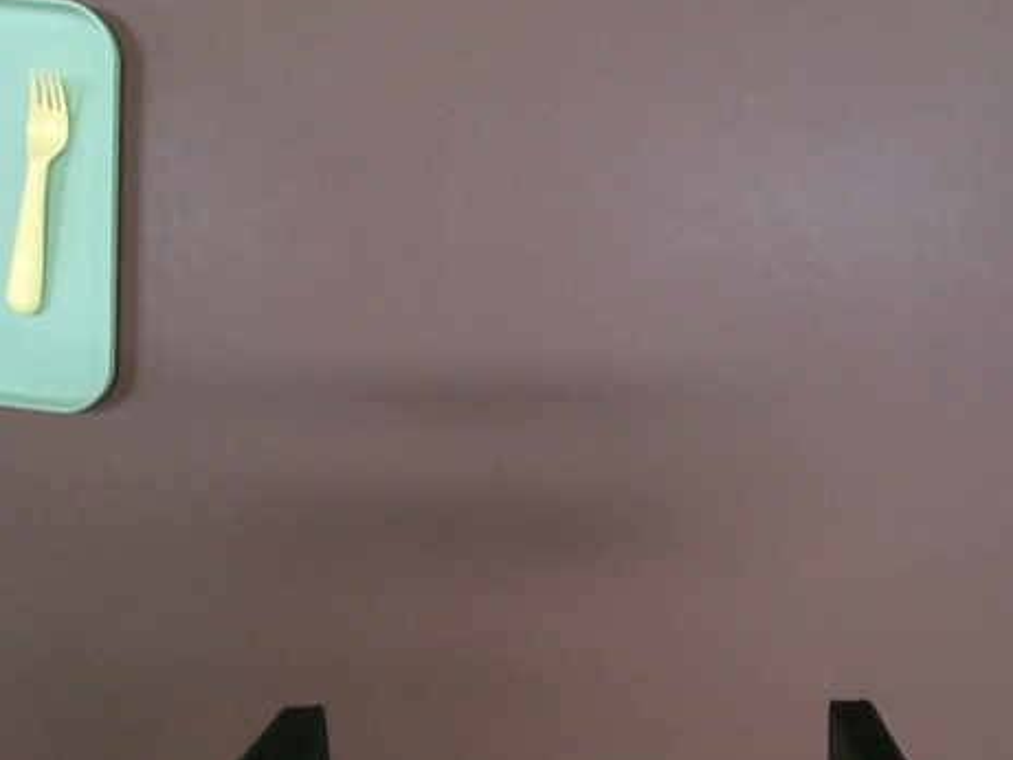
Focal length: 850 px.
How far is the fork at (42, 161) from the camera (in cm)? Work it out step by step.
Actual size ~ 15.8 cm
Endpoints: (25, 313), (53, 73)
Size in the image = sqrt((53 - 25)**2 + (313 - 73)**2) = 242 px
Distance from the camera = focal length * actual size / size in the image = 850 * 15.8 / 242 = 55.5 cm
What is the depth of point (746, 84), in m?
0.52
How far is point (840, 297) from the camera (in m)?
0.54
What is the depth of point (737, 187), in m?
0.53
